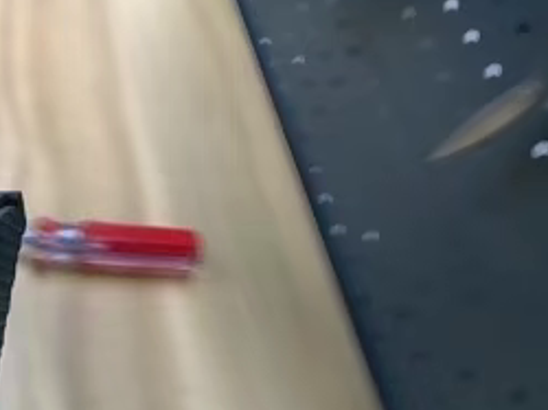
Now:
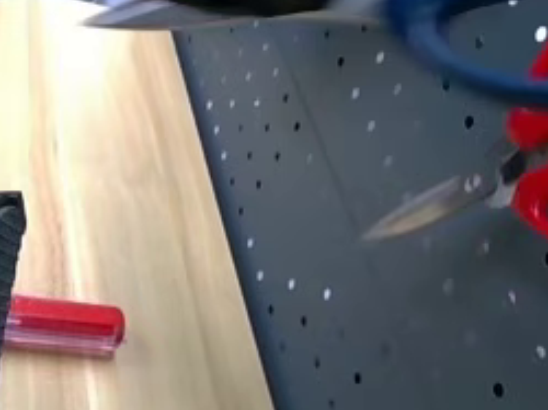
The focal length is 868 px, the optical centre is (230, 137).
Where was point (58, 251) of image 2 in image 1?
[133, 180]
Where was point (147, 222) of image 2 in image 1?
[214, 152]
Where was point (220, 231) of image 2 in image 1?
[287, 156]
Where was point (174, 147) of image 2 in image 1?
[234, 82]
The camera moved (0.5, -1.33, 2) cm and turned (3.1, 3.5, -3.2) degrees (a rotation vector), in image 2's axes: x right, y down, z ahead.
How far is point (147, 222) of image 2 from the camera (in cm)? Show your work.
In image 1: (214, 152)
Lens distortion: small
With the camera's turn undone = (214, 152) rotated by (-3.1, -3.5, 3.2) degrees = (159, 197)
Disparity in y = 197 − 222 = -25 px
Pixels from centre = 197 − 137 = 60 px
Depth = (focal length × move down − pixels from centre × move ahead) / disparity = (868 × (-1.33) − 60 × 2) / (-25) = (-1154.44 − 120) / (-25) = -1274.44 / (-25) = 51.0 cm
